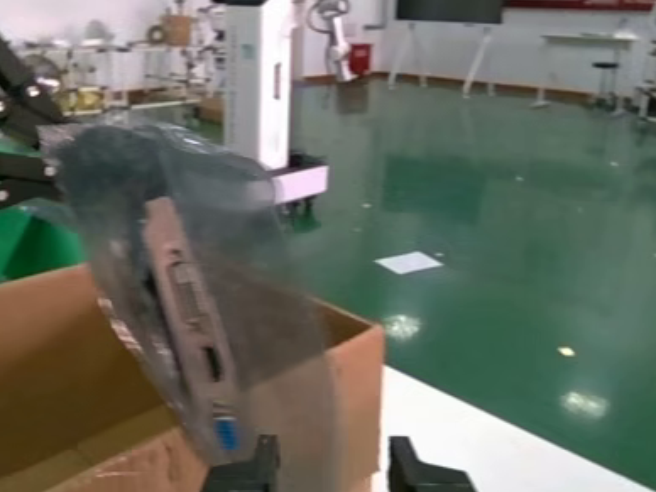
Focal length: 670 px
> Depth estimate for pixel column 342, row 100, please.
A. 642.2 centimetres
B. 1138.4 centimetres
A
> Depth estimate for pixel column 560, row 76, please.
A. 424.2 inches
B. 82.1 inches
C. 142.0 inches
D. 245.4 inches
D
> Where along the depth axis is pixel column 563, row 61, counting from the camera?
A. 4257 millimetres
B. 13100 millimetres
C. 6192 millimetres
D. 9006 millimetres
C
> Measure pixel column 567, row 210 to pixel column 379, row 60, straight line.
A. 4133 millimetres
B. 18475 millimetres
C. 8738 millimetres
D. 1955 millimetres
A
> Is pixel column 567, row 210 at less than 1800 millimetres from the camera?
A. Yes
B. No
B
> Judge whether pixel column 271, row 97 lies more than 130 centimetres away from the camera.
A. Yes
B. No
A
